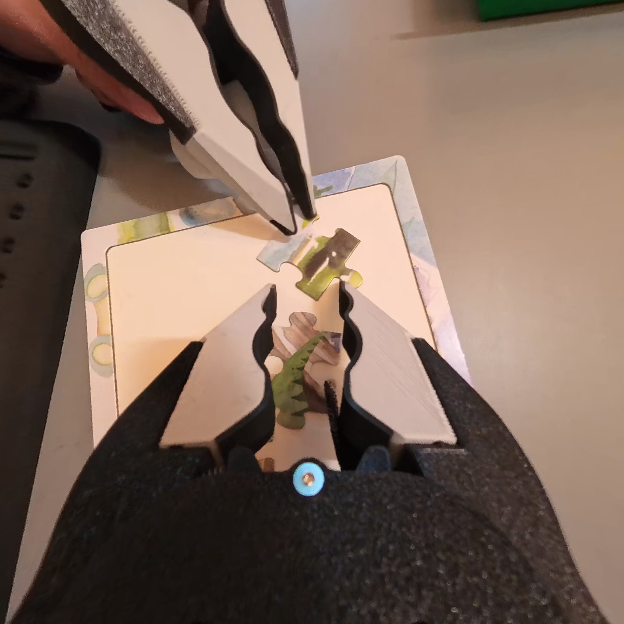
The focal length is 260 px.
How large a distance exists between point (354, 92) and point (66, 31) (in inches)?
6.01

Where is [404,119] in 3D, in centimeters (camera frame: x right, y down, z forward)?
(6.0, -12.5, 16.9)

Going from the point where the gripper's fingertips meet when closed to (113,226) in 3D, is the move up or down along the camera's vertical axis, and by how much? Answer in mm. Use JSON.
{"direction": "up", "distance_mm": 42}

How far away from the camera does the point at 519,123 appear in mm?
162

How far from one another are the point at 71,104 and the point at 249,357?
0.256 metres

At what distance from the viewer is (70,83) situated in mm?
198

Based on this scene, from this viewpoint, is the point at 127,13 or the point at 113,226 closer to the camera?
the point at 127,13

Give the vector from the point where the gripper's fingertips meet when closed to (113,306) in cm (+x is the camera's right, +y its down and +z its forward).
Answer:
(-12.5, 1.2, 1.4)

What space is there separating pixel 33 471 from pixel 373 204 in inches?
10.09

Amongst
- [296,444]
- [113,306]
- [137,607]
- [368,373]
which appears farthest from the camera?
[113,306]

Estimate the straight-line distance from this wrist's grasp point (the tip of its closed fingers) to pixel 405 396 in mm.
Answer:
92

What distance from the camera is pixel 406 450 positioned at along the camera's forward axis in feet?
0.204

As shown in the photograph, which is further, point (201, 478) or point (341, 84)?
point (341, 84)

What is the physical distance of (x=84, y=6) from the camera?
0.079 meters

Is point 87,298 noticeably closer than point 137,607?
No

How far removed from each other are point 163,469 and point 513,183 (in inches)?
8.38

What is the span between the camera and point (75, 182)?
0.557ft

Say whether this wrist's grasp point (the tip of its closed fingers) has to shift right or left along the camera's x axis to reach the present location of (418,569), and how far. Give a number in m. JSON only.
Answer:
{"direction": "right", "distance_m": 0.017}

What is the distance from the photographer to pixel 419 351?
0.289 ft

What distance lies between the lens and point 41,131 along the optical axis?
0.167 m

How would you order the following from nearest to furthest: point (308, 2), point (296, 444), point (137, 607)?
point (137, 607), point (296, 444), point (308, 2)

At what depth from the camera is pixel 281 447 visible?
0.472 ft

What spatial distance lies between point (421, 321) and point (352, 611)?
0.130 meters

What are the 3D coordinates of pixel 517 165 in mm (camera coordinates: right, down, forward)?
(124, -88, 158)

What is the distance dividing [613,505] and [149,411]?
0.207 meters

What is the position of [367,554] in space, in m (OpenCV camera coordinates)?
(0.009, 0.039, 0.042)

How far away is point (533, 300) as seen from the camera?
0.145 m
